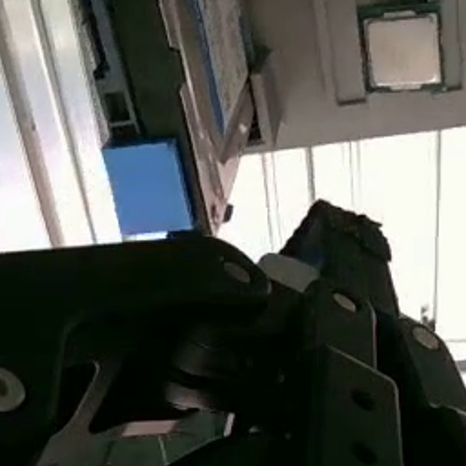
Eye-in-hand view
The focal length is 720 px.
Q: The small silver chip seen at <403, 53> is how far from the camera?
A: about 315 millimeters
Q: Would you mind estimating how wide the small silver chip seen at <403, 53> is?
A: about 31 millimeters
